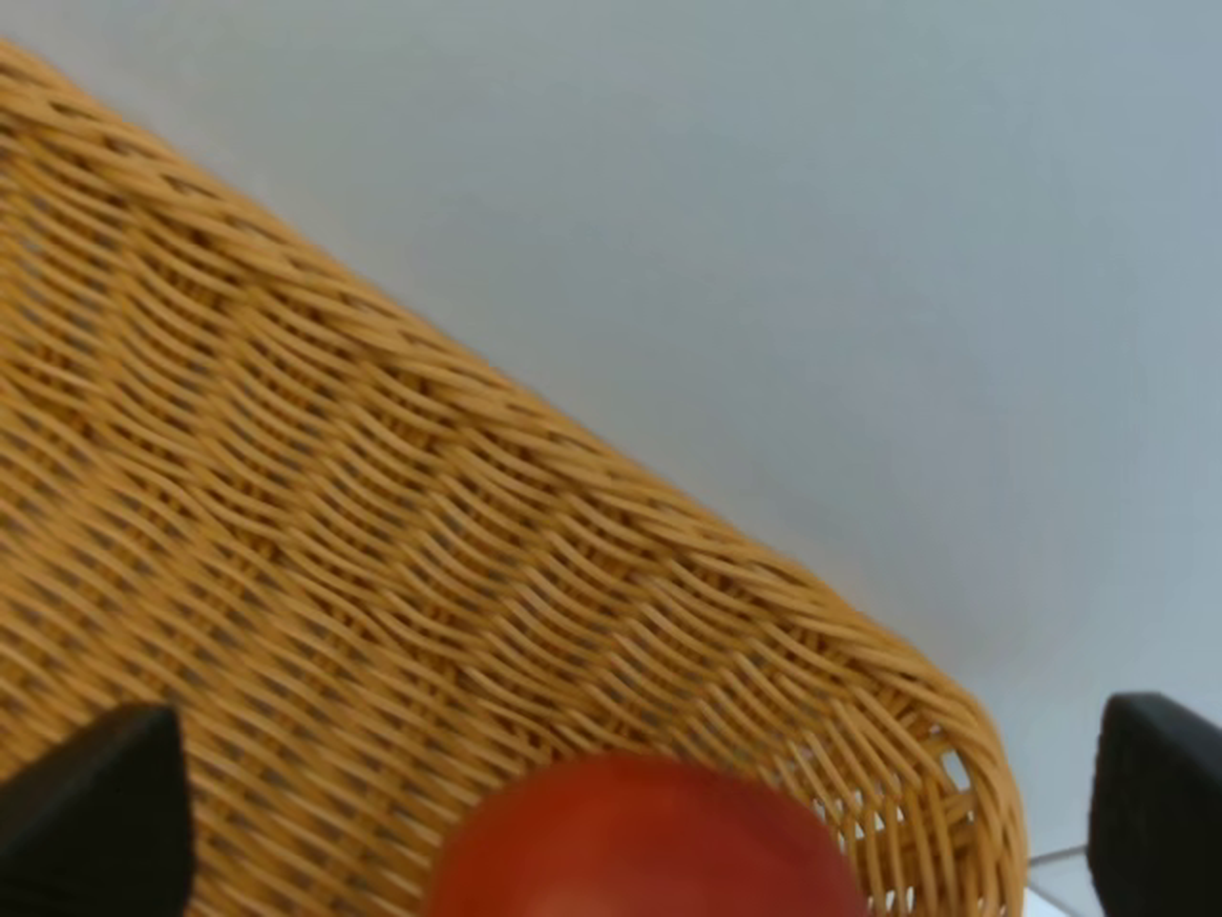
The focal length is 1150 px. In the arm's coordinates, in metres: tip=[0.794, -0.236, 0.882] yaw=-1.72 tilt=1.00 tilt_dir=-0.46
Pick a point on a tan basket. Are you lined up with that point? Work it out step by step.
Tan basket: at (291, 520)
Spot straight below the gripper: (456, 875)
Gap right in the image ≈ -0.023 m
Gap up in the image ≈ 0.078 m
Image right, in the arm's axes = (cos(yaw), sin(yaw)) = (cos(-1.72), sin(-1.72)) = (-0.149, -0.989)
Image up, in the arm's axes = (-sin(yaw), cos(yaw)) = (0.989, -0.149)
Move = gap right × image right + gap up × image up = -0.023 × (-0.149, -0.989) + 0.078 × (0.989, -0.149) = (0.081, 0.011) m
Target = tip + move = (0.794, -0.236) + (0.081, 0.011) = (0.875, -0.225) m
Distance to move = √(0.081² + 0.011²) = 0.082 m
Lined up (within 0.02 m)? 0.082 ≥ 0.02, so no
